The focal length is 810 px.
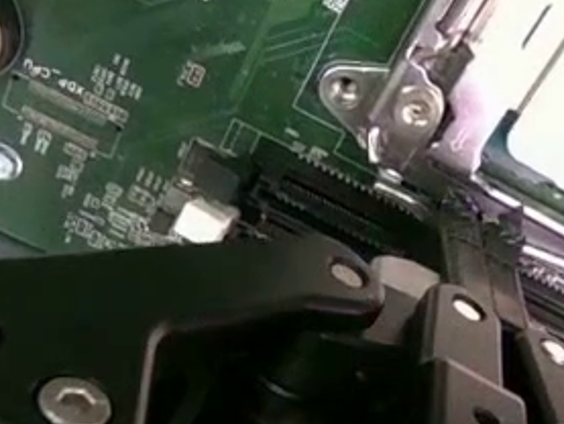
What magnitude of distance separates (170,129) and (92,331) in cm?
8.2

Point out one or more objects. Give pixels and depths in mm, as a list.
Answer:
- cpu cover [432,60]: 141 mm

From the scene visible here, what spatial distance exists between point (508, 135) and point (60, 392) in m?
0.097

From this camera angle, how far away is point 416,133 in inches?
5.78

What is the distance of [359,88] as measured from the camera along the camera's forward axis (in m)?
0.150

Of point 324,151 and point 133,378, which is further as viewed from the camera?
point 324,151

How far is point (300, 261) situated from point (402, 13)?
0.183 feet

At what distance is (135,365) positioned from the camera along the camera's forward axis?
0.263 ft

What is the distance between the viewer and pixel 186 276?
0.319ft

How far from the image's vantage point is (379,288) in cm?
11.4

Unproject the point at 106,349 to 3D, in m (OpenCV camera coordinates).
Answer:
(-0.017, 0.013, 0.081)

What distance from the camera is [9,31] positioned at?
152mm

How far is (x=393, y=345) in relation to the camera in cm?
10.9

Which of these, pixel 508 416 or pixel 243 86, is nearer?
pixel 508 416

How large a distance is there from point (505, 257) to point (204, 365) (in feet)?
0.231

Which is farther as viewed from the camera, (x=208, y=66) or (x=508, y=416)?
(x=208, y=66)

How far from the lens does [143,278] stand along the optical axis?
9.4 cm

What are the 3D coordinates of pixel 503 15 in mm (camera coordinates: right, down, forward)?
(37, -32, 134)
